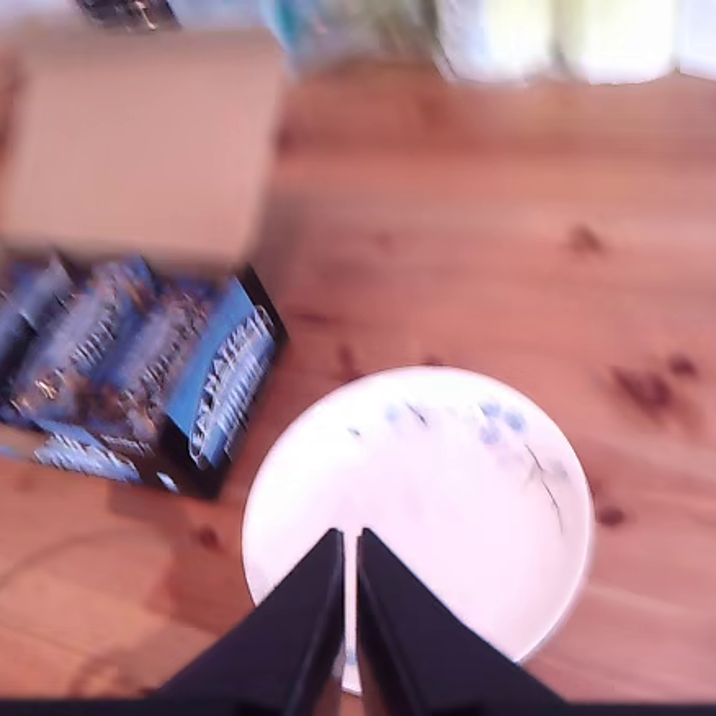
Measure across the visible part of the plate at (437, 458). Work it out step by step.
Actual span ≈ 19.3 cm
Edge pixels: (242, 557), (587, 490)
Span in the image = √((587 − 242)² + (557 − 490)²) = 351 px
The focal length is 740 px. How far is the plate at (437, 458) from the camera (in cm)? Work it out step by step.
Depth = focal length × actual span ÷ span in the image = 740 × 19.3 ÷ 351 = 40.7 cm
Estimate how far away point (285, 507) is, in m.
0.45
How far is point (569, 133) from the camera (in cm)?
59.1
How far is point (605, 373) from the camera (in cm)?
46.3
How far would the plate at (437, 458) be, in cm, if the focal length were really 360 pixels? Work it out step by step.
Depth = focal length × actual span ÷ span in the image = 360 × 19.3 ÷ 351 = 19.8 cm
